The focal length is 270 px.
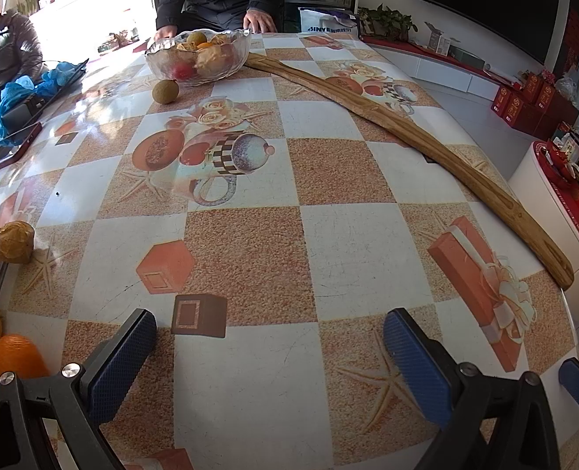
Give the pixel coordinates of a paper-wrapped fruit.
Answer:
[15, 242]

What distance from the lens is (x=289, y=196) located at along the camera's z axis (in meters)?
0.15

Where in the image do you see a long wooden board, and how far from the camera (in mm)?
[429,138], 190 mm

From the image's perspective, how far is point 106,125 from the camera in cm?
20.3

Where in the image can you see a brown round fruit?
(164, 91)

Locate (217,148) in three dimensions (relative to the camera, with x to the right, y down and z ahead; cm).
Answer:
(-5.0, -6.2, 18.0)

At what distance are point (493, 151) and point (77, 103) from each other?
1865mm

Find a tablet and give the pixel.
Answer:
(1, 153)

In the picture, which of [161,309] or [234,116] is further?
[234,116]

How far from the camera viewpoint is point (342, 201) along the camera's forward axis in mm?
156

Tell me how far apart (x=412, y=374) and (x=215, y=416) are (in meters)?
0.08

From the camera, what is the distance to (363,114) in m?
0.21

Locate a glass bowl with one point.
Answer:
[227,63]

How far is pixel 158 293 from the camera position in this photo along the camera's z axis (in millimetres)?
116

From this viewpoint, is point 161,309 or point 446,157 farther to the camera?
point 446,157

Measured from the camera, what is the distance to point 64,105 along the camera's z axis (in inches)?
9.76

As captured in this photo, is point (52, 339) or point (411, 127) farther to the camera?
point (411, 127)

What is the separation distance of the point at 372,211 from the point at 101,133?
243mm

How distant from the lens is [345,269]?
130 millimetres

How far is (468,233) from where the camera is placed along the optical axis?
5.84 inches

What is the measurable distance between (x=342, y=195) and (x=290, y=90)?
0.15m

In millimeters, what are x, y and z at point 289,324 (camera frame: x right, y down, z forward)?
(0, 39, 112)
